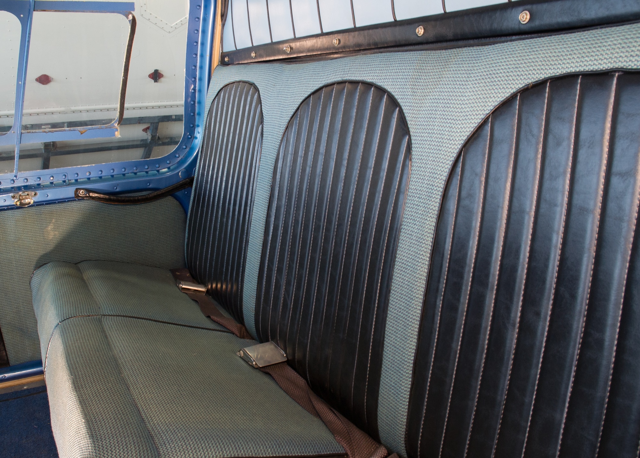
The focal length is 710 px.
Which of the brown webbing seat belt strap at column 211, row 306 and the seat back cushion at column 334, row 241 is the camera farther from? the brown webbing seat belt strap
Estimate the distance that separates the brown webbing seat belt strap at column 211, row 306 and the seat back cushion at column 334, row 241. Answer in centimetres. Roughly is fine. Write numbers in words. forty-six centimetres
distance camera the spot at column 352, row 276
Answer in centimetres. Roughly is fine. Write numbers in words. one hundred five centimetres
